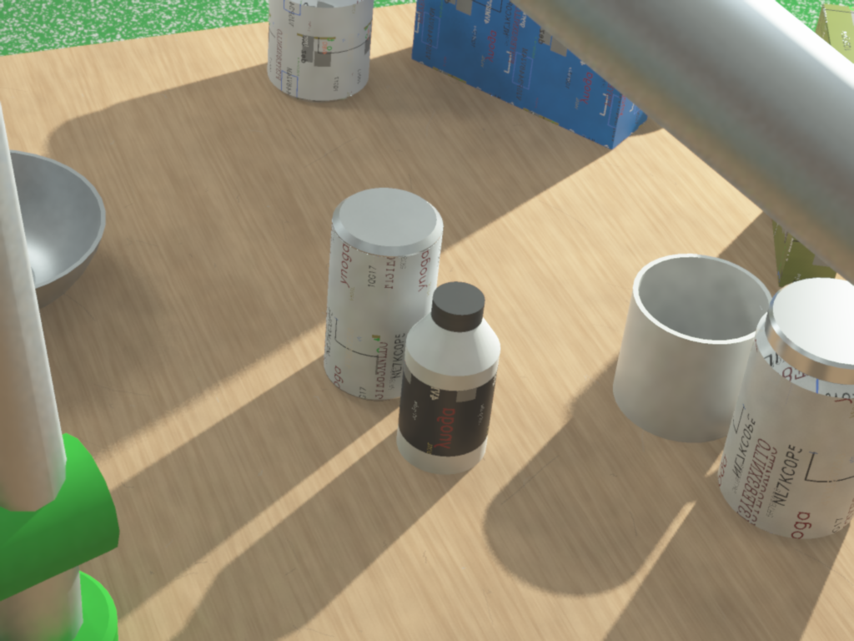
How far is the can @ (378, 287) away from the mug @ (680, 367)? Tell me briefly.
Answer: ~18.9 cm
Using depth, how far is point (348, 8) from the bottle @ (448, 383)? Tell me briefly.
Answer: Best guess: 40.3 cm.
Quick one: depth of the mug @ (680, 367)? Answer in a sentence.
Answer: The mug @ (680, 367) sits about 101.7 cm away.
What's the z-distance of the bottle @ (448, 383) from the camera? Answer in a sentence.
Answer: It's 96.8 cm away.
Let me know the depth of point (402, 0). Tell me briefly.
Answer: Close to 311.9 cm.
Check the photo: how much farther is point (268, 135) than the can @ (378, 287)? Tell me briefly.
Answer: Around 27.8 cm, I think.
Tell me the distance from the viewpoint to point (679, 430). Answer in a sentence.
Answer: That's 104.8 cm.
